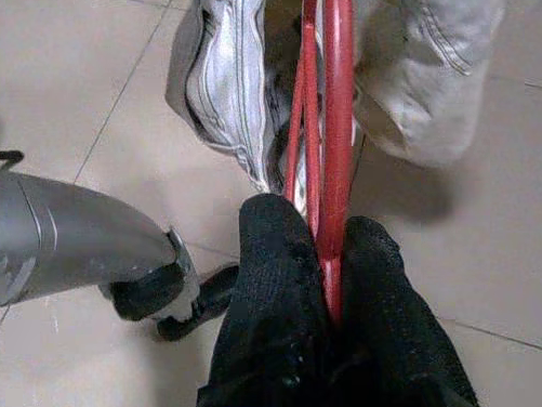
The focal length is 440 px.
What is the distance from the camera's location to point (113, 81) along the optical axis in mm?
1018

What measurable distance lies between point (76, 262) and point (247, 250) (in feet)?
1.052

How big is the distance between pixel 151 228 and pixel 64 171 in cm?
57.7

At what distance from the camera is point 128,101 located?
0.983 metres

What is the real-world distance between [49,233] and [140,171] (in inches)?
23.16

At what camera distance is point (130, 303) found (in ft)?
1.529

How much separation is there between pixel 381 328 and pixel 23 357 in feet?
2.976

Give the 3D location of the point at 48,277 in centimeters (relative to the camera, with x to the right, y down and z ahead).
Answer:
(-17.0, 5.7, 33.9)

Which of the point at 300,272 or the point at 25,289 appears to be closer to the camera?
the point at 300,272

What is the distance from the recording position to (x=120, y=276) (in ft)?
1.399

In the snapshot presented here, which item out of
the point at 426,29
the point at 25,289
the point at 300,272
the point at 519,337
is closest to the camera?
the point at 300,272

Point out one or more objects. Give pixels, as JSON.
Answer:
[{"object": "thin red hanger", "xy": [328, 123]}, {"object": "pale grey garment", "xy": [412, 56]}, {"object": "tiled floor", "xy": [66, 79]}]

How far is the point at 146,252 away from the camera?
1.447 ft

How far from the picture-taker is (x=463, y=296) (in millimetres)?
761

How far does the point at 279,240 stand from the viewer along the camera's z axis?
7.4cm

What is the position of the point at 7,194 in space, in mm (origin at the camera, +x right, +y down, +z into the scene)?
(-185, -6, 310)

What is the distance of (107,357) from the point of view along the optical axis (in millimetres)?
781

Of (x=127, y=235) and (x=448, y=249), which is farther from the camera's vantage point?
(x=448, y=249)
